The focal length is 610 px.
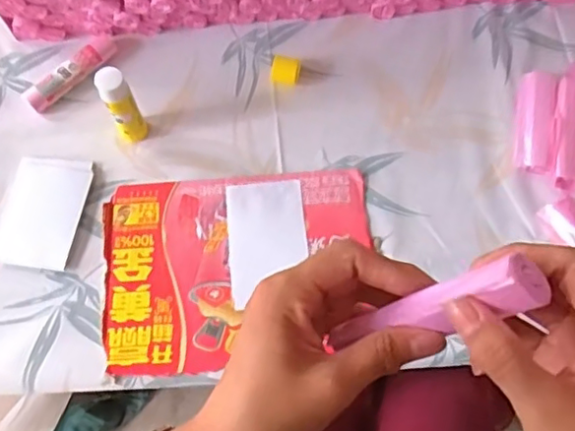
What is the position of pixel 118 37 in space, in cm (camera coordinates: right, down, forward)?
(-20.4, -21.5, 73.3)

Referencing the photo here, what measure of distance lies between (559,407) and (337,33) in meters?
0.561

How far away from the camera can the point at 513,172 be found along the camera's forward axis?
25.95 inches

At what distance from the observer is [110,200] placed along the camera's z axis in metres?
0.659

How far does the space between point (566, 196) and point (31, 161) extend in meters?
0.579

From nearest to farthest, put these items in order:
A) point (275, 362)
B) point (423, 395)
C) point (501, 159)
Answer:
point (275, 362) → point (423, 395) → point (501, 159)

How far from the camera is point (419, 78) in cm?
71.1

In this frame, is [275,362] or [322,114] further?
[322,114]

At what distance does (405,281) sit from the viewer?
314 millimetres

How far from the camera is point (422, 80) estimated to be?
27.97 inches

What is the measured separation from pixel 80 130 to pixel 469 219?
44.5cm

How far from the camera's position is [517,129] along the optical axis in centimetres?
67.5

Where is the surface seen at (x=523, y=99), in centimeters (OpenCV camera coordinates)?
(26.6, -13.0, 68.7)

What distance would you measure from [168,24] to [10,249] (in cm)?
31.6

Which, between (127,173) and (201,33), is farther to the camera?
(201,33)

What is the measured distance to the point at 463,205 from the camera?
656 millimetres

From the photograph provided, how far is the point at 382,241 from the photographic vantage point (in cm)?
63.7

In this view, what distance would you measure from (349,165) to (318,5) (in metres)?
0.204

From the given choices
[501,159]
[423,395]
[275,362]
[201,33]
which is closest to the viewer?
[275,362]

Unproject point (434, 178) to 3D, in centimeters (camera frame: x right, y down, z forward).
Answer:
(16.1, -4.0, 66.7)

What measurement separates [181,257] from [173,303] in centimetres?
5.0

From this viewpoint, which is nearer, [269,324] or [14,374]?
[269,324]

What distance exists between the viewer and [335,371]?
29.5 cm
